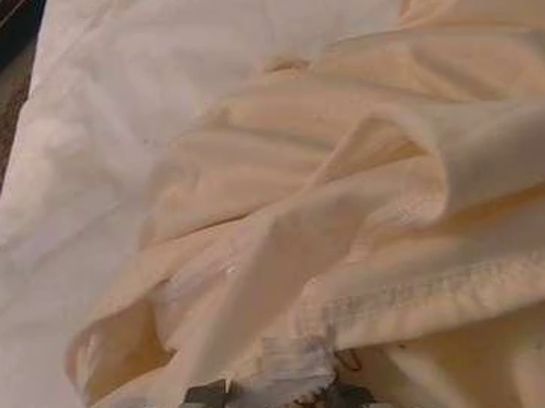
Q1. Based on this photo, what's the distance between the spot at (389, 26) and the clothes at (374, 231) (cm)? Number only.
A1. 24

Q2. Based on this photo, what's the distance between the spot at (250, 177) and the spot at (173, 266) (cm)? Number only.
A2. 6

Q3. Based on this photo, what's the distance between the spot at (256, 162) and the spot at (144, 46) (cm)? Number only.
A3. 33

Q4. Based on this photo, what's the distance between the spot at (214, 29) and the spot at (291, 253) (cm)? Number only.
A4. 35

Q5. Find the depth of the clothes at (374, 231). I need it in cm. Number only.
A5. 20

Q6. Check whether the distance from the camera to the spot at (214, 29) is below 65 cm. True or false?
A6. True

